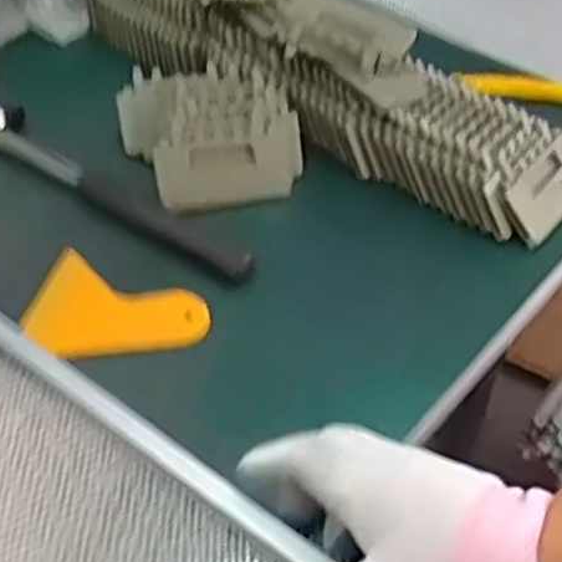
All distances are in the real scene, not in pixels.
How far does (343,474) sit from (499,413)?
3.449 feet

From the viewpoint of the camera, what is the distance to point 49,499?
433 millimetres

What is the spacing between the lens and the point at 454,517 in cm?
33.9

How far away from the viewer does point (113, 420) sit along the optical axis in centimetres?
44.0

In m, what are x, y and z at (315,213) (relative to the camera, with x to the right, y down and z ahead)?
(0.023, -0.045, 0.583)

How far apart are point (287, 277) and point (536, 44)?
53.4 centimetres

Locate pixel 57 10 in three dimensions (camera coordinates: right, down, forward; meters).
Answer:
(-0.172, -0.208, 0.699)

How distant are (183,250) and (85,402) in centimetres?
12.7

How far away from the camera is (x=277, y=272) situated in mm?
551

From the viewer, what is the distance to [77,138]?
0.726m

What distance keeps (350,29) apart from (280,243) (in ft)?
0.508

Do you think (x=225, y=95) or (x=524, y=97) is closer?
(x=225, y=95)

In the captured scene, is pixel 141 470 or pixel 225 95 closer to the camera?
pixel 141 470

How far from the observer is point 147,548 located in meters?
0.412

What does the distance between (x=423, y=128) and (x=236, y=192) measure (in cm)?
12.6

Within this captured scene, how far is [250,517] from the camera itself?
0.399 metres

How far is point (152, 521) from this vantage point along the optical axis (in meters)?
0.421

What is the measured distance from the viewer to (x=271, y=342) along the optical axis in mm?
536

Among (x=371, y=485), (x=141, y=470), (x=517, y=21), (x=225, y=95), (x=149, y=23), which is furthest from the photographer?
(x=517, y=21)

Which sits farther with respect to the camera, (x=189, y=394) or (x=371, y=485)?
(x=189, y=394)

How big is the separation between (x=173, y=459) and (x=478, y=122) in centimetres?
30.3

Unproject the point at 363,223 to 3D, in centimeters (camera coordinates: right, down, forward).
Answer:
(5.6, -3.9, 59.3)

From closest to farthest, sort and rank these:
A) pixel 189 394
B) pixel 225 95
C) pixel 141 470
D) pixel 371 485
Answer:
pixel 371 485 → pixel 141 470 → pixel 189 394 → pixel 225 95
